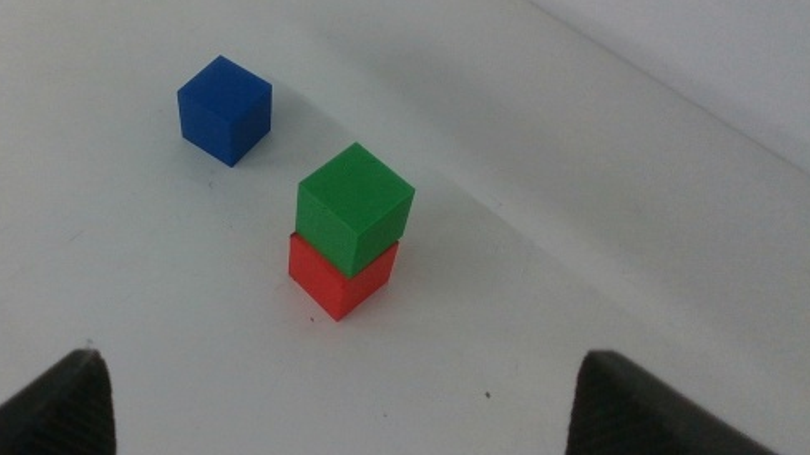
Q1. I'm about to grab the blue cube. How wide is it? I need it in cm. Digits only.
A1. 7.0

Q2. What depth does the camera see the blue cube at? I need it in cm. Digits only.
A2. 53.8

